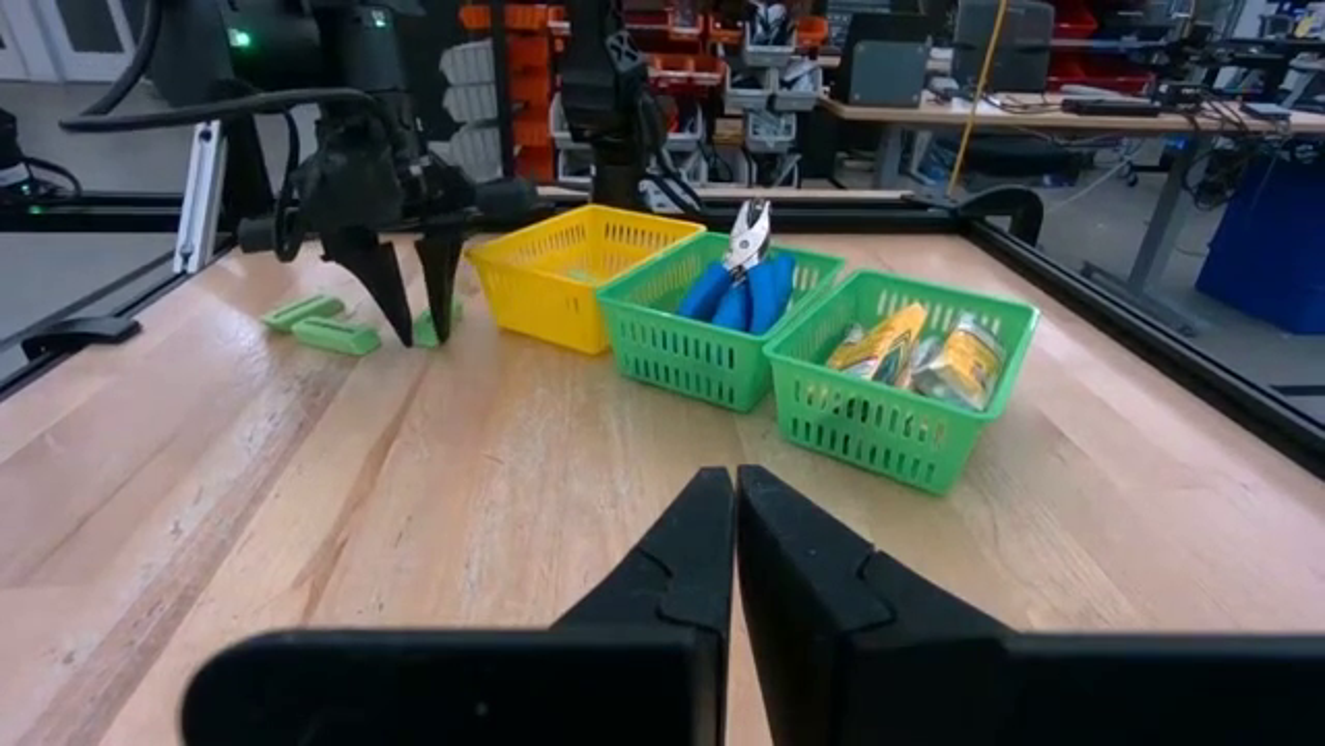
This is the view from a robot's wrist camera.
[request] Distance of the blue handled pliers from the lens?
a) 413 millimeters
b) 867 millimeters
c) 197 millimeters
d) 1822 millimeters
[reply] a)
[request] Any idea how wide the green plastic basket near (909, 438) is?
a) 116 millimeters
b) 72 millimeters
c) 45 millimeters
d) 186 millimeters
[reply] a)
